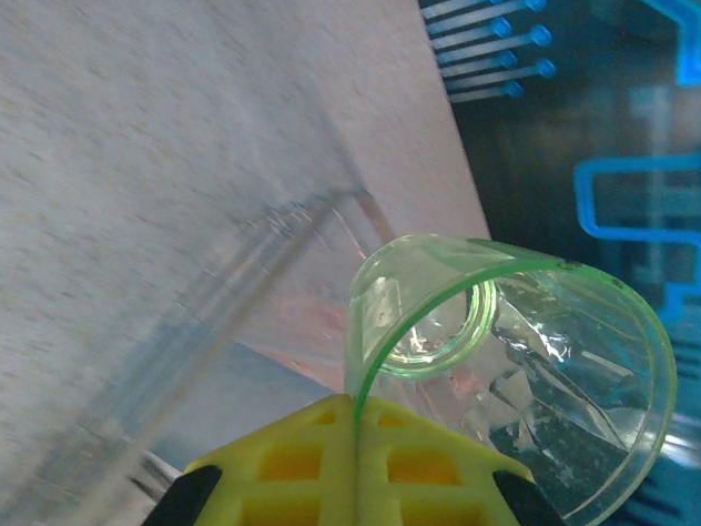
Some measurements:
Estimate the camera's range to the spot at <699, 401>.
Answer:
76.1 cm
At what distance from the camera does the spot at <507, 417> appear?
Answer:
13.8 cm
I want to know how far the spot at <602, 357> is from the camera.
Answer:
12.3 cm
